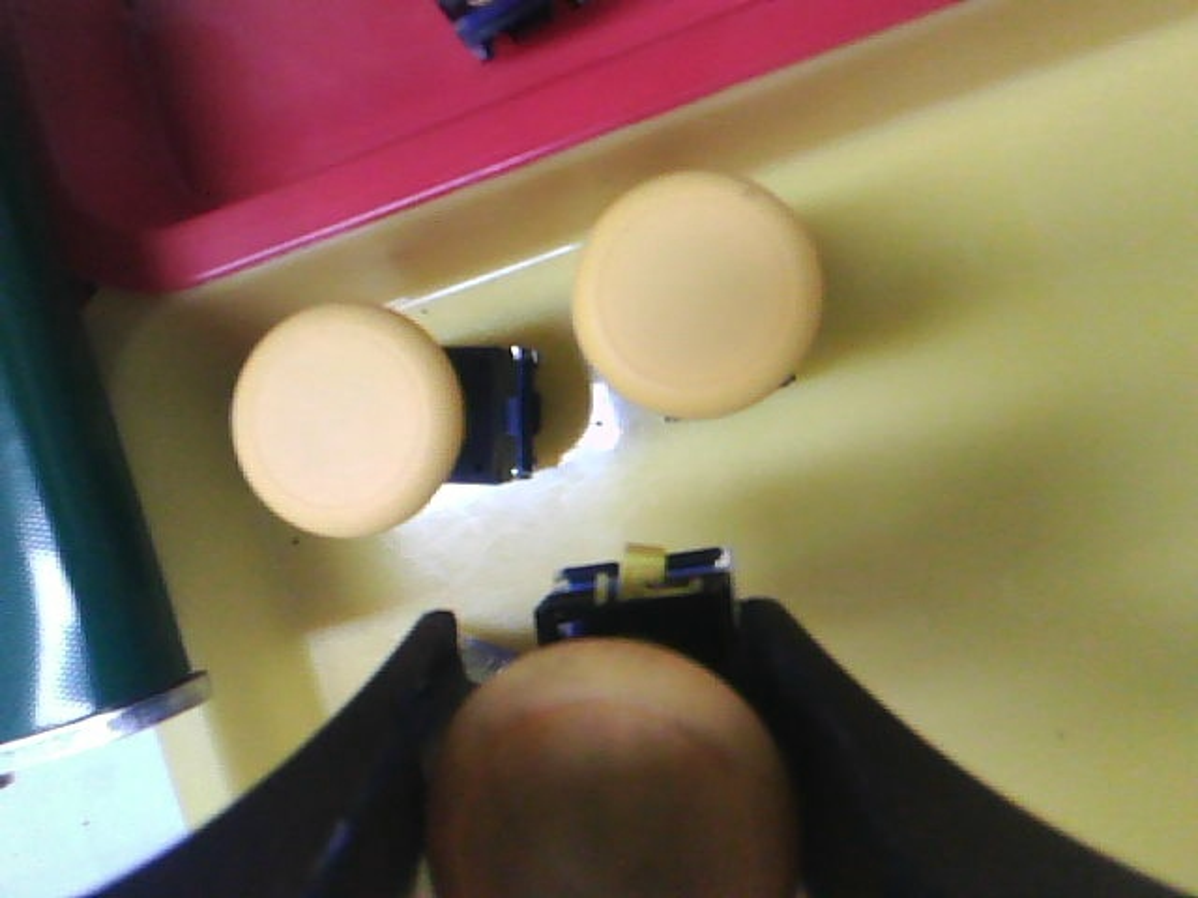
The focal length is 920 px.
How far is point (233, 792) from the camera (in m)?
0.208
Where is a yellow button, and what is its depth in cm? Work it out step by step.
Pixel: (701, 281)
Opposite edges: (575, 294), (820, 294)
Size in the image = 820 − 575 = 245 px
Physical size ≈ 3.7 cm
Depth = focal length × physical size / size in the image = 920 × 3.7 / 245 = 13.9 cm
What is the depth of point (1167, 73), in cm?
20.0
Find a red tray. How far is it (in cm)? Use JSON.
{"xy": [218, 135], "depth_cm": 23.0}
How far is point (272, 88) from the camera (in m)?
0.229
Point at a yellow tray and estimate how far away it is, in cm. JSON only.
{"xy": [966, 494], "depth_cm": 20.7}
